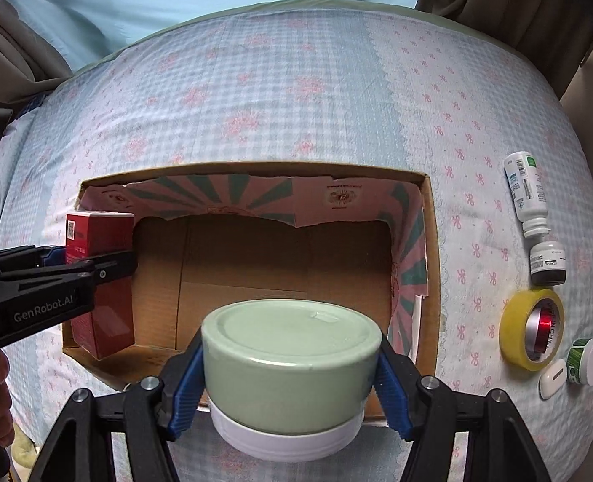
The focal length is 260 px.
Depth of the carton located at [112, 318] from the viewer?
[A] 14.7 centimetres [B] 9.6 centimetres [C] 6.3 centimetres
[A] 14.7 centimetres
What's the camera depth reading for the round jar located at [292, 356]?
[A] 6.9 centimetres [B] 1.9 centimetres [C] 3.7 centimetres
[A] 6.9 centimetres
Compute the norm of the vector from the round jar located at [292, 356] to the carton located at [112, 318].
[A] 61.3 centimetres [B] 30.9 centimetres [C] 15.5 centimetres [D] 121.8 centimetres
[C] 15.5 centimetres
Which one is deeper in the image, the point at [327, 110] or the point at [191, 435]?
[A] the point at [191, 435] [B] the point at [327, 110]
[B] the point at [327, 110]
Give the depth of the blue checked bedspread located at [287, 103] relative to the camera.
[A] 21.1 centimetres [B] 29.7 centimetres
[B] 29.7 centimetres
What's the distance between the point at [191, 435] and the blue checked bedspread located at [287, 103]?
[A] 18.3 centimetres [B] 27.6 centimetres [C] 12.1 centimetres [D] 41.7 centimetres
[D] 41.7 centimetres
